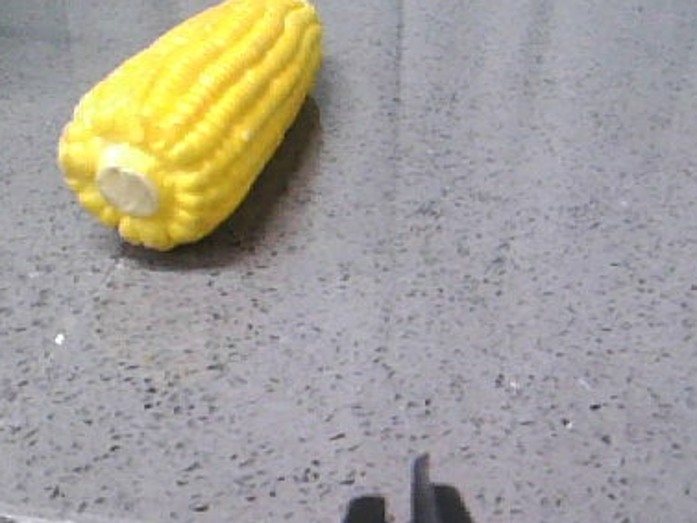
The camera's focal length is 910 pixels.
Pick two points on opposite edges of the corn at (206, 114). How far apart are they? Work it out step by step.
Actual size: about 5.0 cm
Edge pixels: (142, 51), (260, 168)
Apparent size = sqrt((260 - 142)^2 + (168 - 51)^2) = 166 px
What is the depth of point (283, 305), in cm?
25.0
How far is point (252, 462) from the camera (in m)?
0.201
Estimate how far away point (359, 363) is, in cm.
23.1
